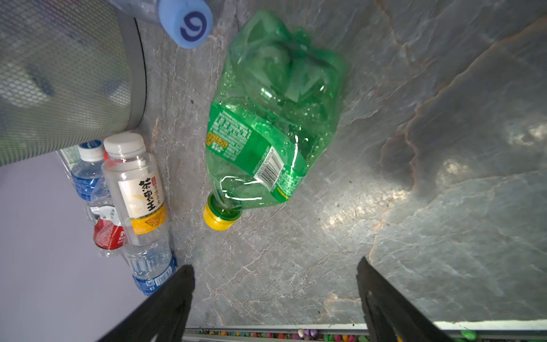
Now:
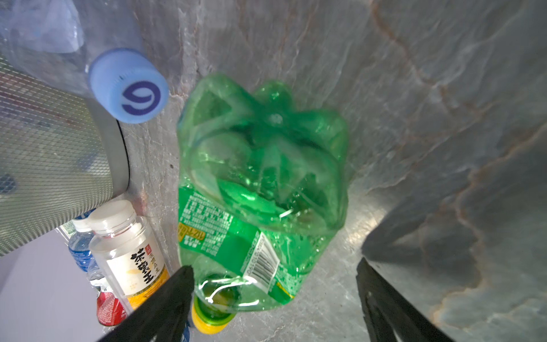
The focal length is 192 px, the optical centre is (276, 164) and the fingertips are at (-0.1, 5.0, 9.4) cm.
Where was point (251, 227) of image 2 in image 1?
[263, 142]
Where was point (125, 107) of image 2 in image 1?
[181, 30]
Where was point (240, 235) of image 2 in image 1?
[254, 149]
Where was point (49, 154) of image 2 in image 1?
[85, 71]
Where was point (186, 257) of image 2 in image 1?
[210, 161]
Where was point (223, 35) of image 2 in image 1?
out of view
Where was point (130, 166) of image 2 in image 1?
[147, 102]
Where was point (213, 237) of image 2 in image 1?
[233, 148]
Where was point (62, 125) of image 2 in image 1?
[97, 48]
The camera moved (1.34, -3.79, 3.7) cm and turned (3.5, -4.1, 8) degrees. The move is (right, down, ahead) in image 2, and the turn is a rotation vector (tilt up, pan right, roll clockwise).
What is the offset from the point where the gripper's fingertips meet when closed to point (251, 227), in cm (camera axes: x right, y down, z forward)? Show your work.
In image 1: (263, 142)
Lens distortion: small
Corrected for the turn = (263, 142) rotated by (-3.5, 4.1, -8) degrees = (275, 155)
Disparity in y = 155 - 227 = -72 px
Pixels from centre = 155 - 164 = -9 px
Depth = (focal length × move down - pixels from centre × move ahead) / disparity = (192 × (-3.79) - (-9) × 3.7) / (-72) = (-727.68 - (-33.3)) / (-72) = -694.38 / (-72) = 9.6 cm
Right of the camera ≈ -1.3 cm
Down from the camera ≈ 2.9 cm
Offset = (right, down, depth) - fingertips = (-1.3, 2.9, 9.6) - (-0.1, 5.0, 9.4) = (-1.2, -2.1, 0.2) cm
Between the fingers? maybe
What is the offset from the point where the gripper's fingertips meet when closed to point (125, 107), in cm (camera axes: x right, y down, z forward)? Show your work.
In image 1: (181, 30)
Lens distortion: small
Corrected for the turn = (181, 30) rotated by (-3.5, 4.1, -8) degrees = (185, 63)
Disparity in x = 185 - 125 = 60 px
Pixels from centre = 185 - 276 = -91 px
Depth = (focal length × move right - pixels from centre × move ahead) / disparity = (192 × 1.34 - (-91) × 3.7) / 60 = (257.28 - (-336.7)) / 60 = 593.98 / 60 = 9.9 cm
Right of the camera = (x - centre x) × depth / focal length = (125 - 276) × 9.9 / 192 = -7.8 cm
Down from the camera = (y - centre y) × depth / focal length = (107 - 164) × 9.9 / 192 = -2.9 cm
Offset = (right, down, depth) - fingertips = (-7.8, -2.9, 9.9) - (-0.1, 5.0, 9.4) = (-7.7, -7.9, 0.5) cm
Between the fingers? no
